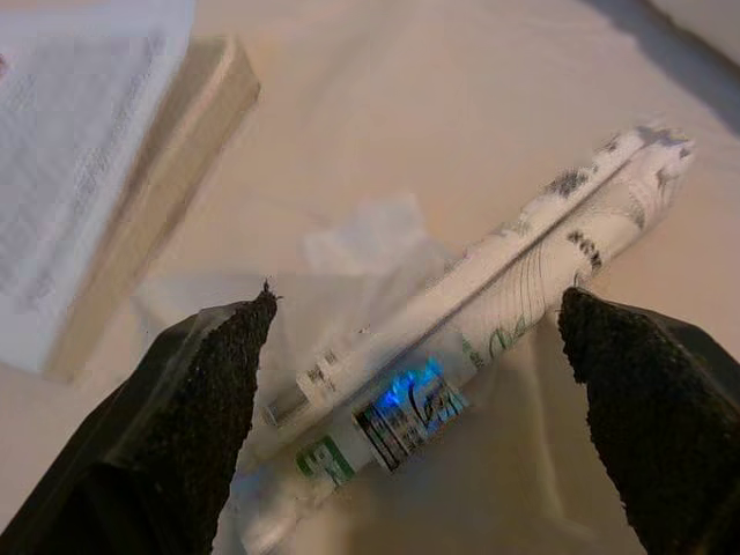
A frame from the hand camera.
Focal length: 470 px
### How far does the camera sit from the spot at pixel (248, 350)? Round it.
10 cm

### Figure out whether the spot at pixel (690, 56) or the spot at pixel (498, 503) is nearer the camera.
the spot at pixel (498, 503)

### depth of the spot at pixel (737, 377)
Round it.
6 cm

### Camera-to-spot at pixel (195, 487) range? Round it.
7 cm

